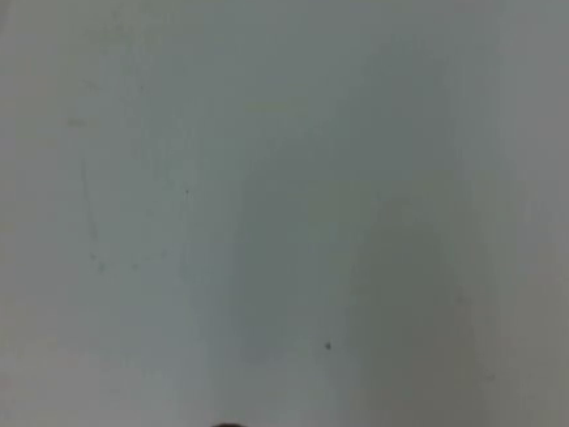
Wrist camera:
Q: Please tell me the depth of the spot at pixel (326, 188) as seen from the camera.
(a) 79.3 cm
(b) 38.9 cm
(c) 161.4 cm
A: (b) 38.9 cm
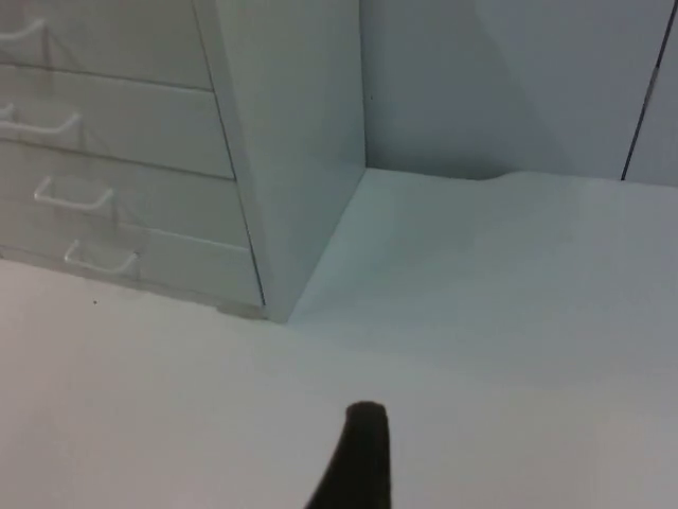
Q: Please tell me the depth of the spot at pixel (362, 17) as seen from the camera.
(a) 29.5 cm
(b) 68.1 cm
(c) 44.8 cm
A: (b) 68.1 cm
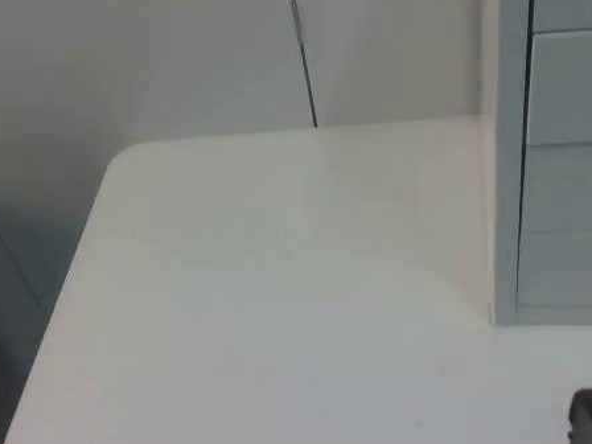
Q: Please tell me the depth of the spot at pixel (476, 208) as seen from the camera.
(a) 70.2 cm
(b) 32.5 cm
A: (a) 70.2 cm
